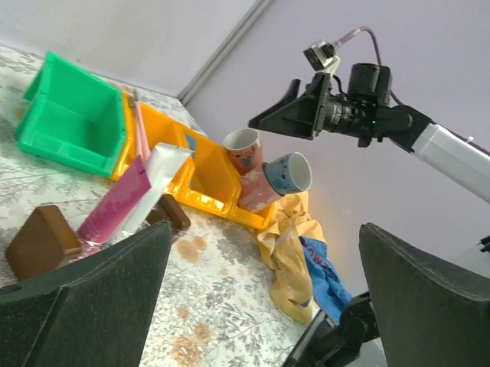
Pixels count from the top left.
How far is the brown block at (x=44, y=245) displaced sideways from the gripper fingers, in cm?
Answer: 20.9 to the left
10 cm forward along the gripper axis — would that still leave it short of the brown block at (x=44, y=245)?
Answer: No
